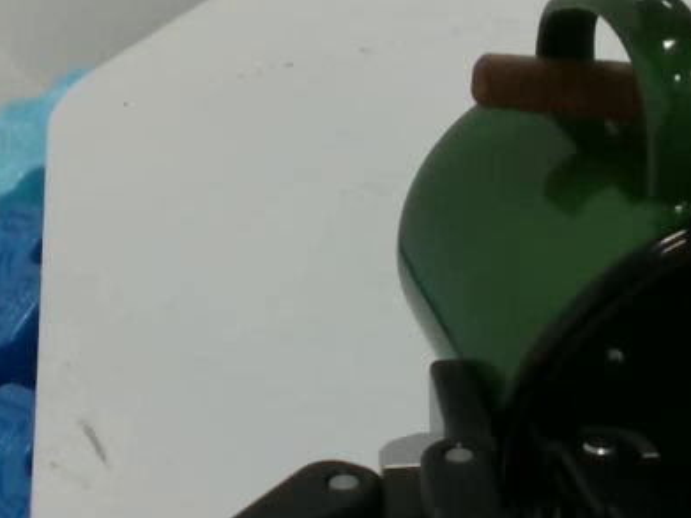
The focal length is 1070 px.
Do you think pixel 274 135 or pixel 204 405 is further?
pixel 274 135

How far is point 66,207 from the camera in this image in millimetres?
573

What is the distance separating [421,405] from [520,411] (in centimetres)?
21.6

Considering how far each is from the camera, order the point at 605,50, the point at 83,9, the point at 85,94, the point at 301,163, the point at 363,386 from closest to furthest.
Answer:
the point at 363,386 → the point at 605,50 → the point at 301,163 → the point at 85,94 → the point at 83,9

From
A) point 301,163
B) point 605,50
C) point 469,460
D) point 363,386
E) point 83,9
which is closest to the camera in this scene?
point 469,460

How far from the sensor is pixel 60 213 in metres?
0.573

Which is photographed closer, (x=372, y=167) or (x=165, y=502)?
(x=165, y=502)

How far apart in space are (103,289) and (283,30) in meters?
0.172

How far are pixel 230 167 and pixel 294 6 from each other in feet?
0.372

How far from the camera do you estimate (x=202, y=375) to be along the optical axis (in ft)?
1.459

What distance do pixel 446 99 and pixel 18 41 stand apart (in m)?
0.637

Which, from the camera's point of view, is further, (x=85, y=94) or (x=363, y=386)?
(x=85, y=94)

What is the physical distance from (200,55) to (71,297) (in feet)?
0.537

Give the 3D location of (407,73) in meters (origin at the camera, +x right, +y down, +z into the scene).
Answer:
(0.029, -0.087, 0.503)

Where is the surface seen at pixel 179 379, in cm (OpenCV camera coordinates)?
(-7.0, 5.1, 45.0)

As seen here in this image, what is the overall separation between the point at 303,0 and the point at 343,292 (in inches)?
8.47

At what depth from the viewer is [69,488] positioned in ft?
1.443

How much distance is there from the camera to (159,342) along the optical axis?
0.471 metres

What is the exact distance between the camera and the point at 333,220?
1.525 ft

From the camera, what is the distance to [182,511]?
403mm

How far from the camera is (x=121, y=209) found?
1.798 feet

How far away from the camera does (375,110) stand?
0.498m

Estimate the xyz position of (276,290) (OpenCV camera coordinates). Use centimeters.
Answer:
(-2.9, 1.4, 45.6)
